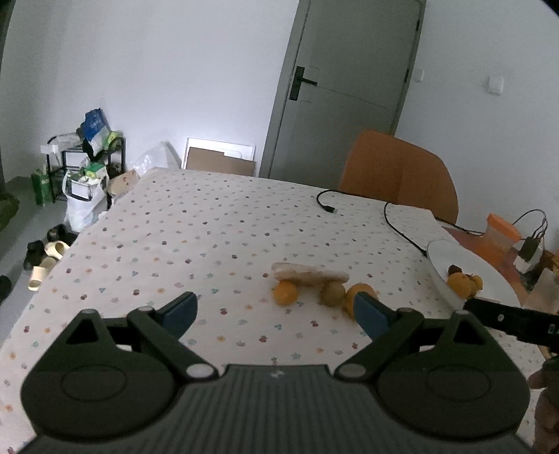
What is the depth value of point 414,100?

Approx. 4.6 ft.

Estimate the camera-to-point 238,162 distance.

Approx. 5.3 ft.

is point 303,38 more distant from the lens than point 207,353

Yes.

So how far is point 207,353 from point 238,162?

Approx. 5.1 ft.

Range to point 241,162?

Approx. 5.4 ft.

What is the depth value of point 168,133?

Approx. 5.1 ft.

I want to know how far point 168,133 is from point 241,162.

Approx. 1.8 ft.

